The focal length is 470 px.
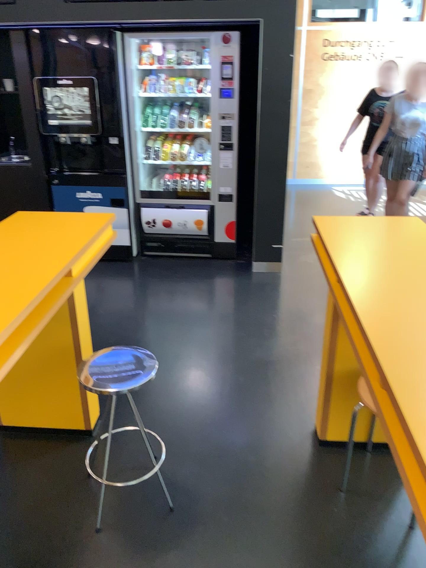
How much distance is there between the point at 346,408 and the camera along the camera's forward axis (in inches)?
80.4

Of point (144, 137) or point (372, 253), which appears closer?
point (372, 253)

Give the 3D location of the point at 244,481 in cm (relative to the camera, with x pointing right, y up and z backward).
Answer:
(13, -84, -194)

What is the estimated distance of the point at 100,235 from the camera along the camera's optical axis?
225 centimetres

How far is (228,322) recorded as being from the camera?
3197mm

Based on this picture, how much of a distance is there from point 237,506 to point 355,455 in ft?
1.92

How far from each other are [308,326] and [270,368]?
58 cm

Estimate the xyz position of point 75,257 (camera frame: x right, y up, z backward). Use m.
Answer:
(-0.57, 0.09, -1.99)

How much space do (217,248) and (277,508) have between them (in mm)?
2740

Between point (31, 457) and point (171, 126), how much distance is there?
116 inches

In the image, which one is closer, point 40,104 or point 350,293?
point 350,293

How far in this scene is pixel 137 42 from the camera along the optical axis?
144 inches

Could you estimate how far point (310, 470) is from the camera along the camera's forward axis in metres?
1.99

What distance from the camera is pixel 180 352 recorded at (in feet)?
9.32

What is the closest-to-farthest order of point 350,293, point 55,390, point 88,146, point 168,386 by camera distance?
point 350,293 < point 55,390 < point 168,386 < point 88,146

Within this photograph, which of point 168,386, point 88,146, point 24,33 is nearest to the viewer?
point 168,386

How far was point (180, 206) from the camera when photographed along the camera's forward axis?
4.09m

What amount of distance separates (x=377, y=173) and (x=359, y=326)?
3.34 meters

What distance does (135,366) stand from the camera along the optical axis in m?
1.66

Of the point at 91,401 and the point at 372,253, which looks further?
the point at 91,401

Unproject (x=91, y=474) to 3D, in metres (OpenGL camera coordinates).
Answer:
(-0.45, -0.74, -1.77)

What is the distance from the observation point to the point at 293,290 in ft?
12.0

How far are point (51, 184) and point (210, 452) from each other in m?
2.85
